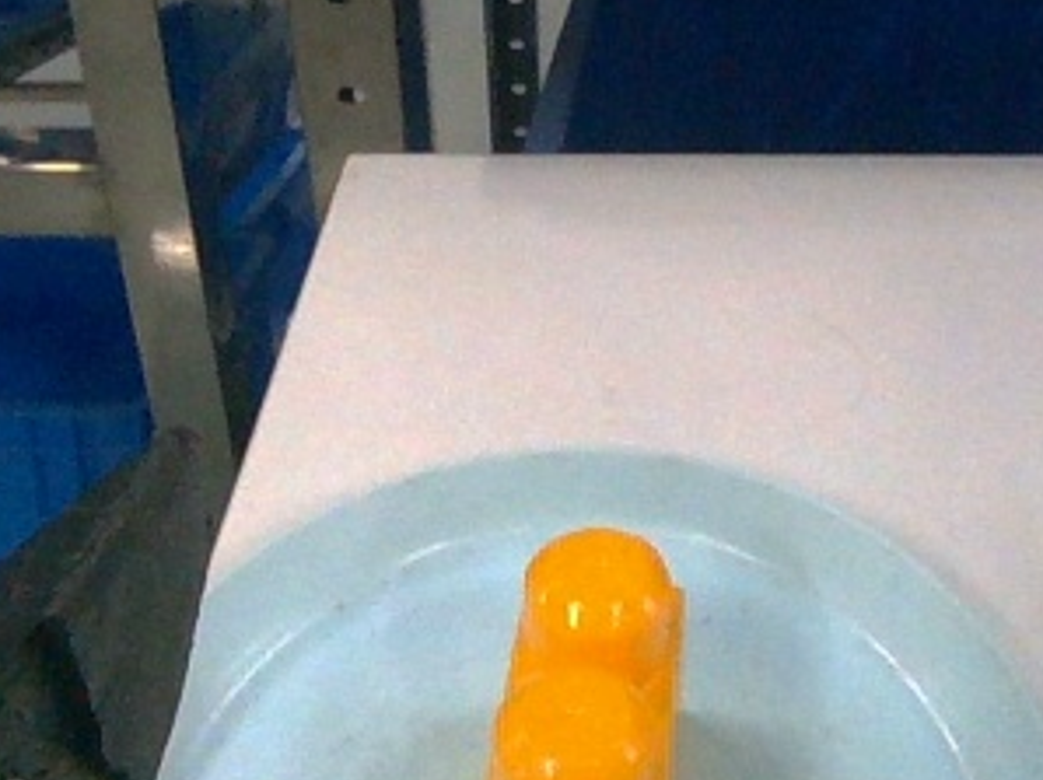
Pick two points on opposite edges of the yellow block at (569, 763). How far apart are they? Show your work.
True span ≈ 3.0 cm
Edges: (490, 759), (672, 769)
Span in pixels = √((672 − 490)² + (769 − 759)²) = 182 px
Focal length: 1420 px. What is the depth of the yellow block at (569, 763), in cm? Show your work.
Depth = focal length × true span ÷ span in pixels = 1420 × 3.0 ÷ 182 = 23.4 cm
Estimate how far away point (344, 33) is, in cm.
62.0
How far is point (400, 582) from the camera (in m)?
0.32
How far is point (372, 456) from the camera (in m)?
0.36
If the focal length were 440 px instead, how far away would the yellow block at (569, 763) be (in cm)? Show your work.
Depth = focal length × true span ÷ span in pixels = 440 × 3.0 ÷ 182 = 7.3 cm
